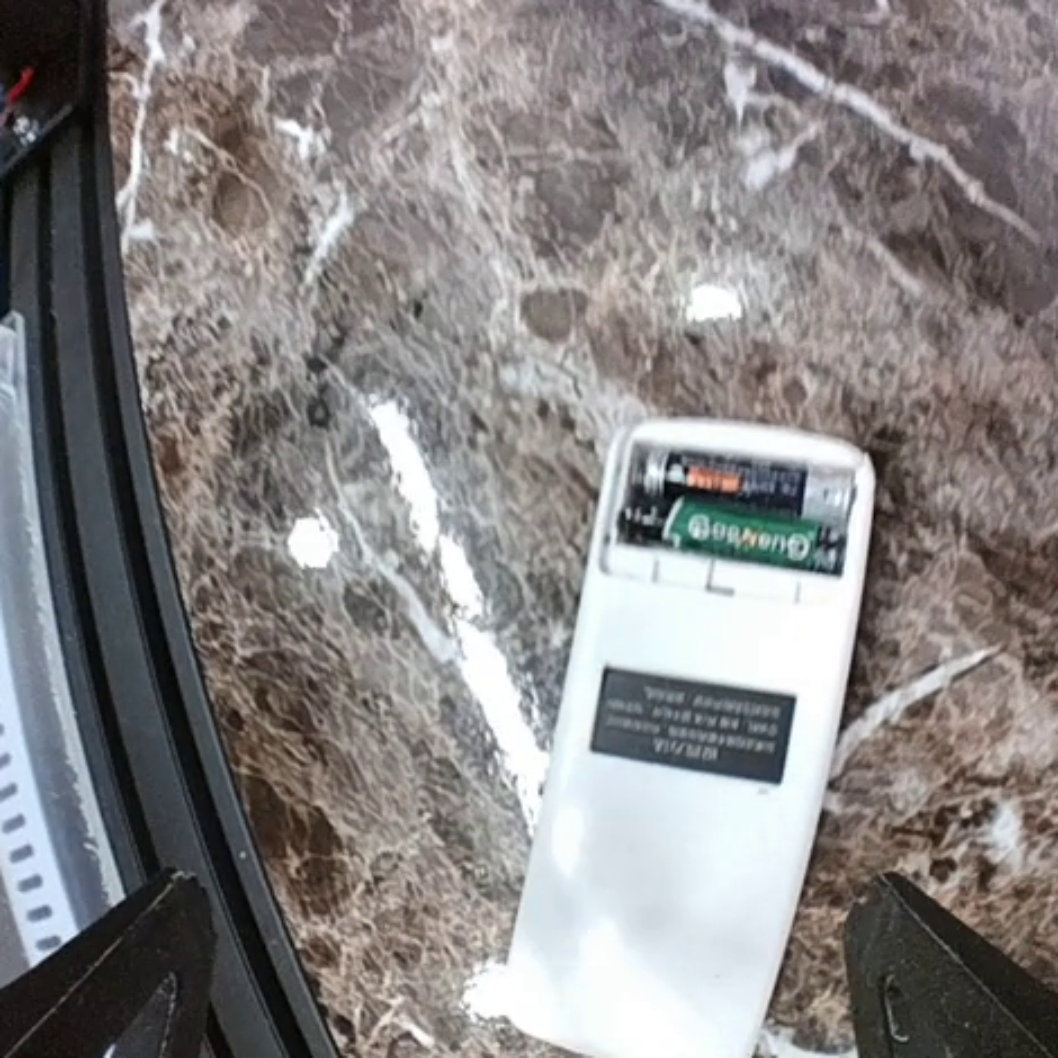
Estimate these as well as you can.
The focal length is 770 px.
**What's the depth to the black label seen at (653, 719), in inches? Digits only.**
5.5

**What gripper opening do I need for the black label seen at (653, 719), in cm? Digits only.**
1.6

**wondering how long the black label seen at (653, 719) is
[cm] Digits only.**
3.6

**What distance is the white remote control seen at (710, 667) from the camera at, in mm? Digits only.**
139

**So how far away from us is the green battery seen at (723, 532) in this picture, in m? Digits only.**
0.146

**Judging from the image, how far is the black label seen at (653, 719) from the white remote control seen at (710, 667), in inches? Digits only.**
0.6

